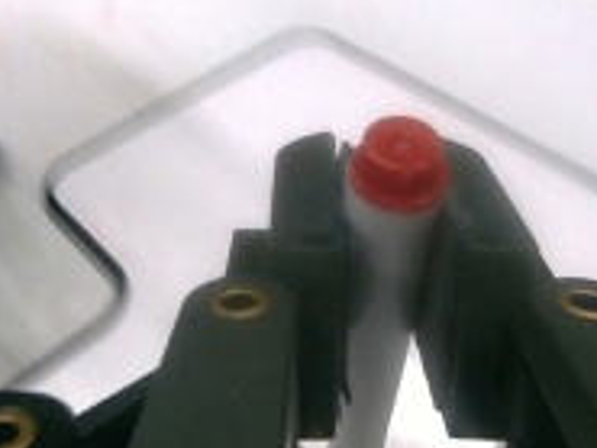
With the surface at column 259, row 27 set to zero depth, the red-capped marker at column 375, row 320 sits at -0.268 m.
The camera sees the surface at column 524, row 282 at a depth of 0.078 m.
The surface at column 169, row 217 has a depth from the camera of 0.272 m.
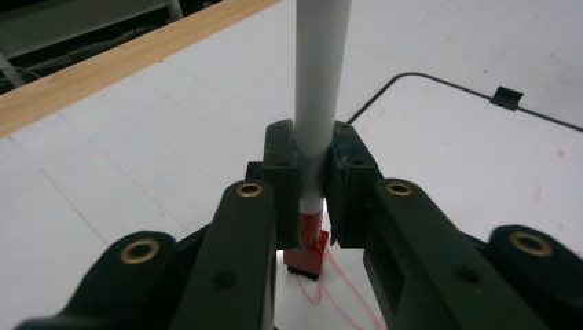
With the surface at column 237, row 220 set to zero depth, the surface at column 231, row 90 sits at 0.163 m.
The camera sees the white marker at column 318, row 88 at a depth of 0.084 m.
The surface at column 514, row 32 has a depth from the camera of 0.279 m.
